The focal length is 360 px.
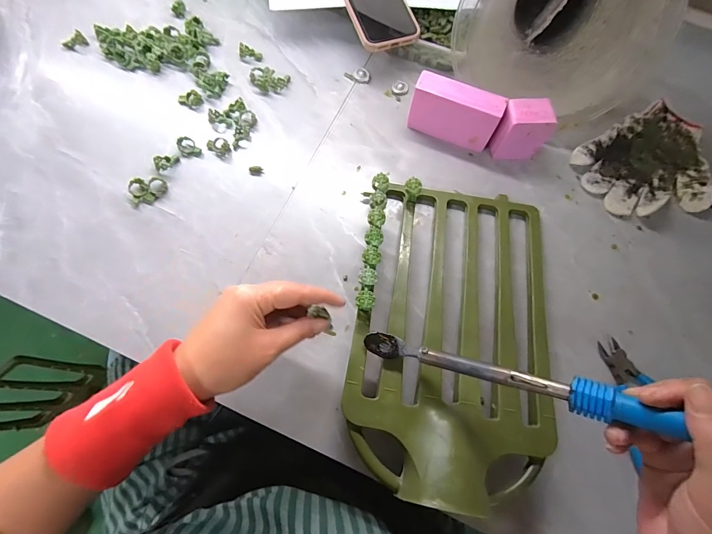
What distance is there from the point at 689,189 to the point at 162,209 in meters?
0.676

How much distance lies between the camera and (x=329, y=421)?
1.195 ft

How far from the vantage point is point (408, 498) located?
29.9 centimetres

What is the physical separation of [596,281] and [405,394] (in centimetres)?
27.3

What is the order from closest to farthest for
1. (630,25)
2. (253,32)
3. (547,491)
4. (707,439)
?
(707,439) < (547,491) < (630,25) < (253,32)

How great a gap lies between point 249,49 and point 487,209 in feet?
1.316

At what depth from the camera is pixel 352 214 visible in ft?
1.461

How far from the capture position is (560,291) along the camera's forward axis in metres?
0.429

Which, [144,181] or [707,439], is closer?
[707,439]

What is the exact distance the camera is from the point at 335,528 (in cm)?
30.2

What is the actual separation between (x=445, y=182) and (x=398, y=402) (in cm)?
28.4

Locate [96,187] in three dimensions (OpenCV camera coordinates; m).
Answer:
(-0.319, -0.098, 0.442)

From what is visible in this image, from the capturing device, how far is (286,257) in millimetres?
425

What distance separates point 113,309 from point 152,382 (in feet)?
0.626

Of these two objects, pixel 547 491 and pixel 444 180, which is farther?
pixel 444 180

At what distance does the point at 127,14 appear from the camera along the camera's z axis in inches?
20.76

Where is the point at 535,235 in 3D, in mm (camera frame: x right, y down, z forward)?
(215, -38, 432)

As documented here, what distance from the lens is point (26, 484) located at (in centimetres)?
22.9

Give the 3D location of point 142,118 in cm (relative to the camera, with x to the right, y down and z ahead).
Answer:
(-28.1, -19.5, 47.2)

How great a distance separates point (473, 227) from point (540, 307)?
11.6 cm

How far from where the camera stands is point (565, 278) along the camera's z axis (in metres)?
0.436

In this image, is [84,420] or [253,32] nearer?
[84,420]

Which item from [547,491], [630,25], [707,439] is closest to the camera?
[707,439]
